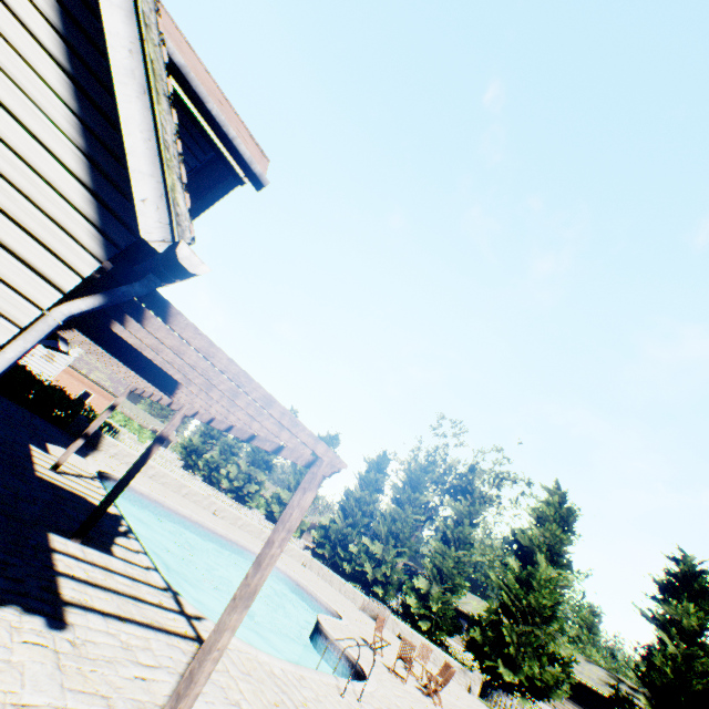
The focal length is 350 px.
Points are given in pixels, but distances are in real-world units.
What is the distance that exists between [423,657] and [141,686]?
14.2 meters

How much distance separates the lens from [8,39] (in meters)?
2.25

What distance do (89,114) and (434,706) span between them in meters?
16.4

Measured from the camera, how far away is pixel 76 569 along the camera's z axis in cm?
563

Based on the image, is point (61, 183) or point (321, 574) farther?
point (321, 574)

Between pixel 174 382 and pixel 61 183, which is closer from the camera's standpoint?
pixel 61 183

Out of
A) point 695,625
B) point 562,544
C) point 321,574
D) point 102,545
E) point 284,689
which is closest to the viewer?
point 284,689

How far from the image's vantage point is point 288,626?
18234 mm

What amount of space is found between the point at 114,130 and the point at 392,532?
101 ft

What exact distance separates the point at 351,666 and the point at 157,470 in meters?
15.8

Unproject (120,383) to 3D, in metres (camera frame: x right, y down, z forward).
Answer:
(-29.93, 3.75, 45.28)

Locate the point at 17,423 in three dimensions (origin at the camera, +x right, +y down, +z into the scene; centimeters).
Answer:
(-1241, 255, 1305)

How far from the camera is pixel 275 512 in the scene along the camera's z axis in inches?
1407

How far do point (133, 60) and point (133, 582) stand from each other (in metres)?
7.80

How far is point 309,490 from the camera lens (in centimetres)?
425

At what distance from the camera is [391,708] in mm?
8633

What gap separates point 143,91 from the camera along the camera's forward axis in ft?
7.97

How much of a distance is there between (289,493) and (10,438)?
2768 cm

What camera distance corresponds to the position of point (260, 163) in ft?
17.4

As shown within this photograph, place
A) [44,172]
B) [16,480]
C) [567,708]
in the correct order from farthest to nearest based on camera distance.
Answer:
[567,708], [16,480], [44,172]

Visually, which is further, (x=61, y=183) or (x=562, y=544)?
(x=562, y=544)

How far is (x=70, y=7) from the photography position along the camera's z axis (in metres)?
2.46

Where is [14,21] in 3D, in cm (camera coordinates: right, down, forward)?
(-218, -213, 227)
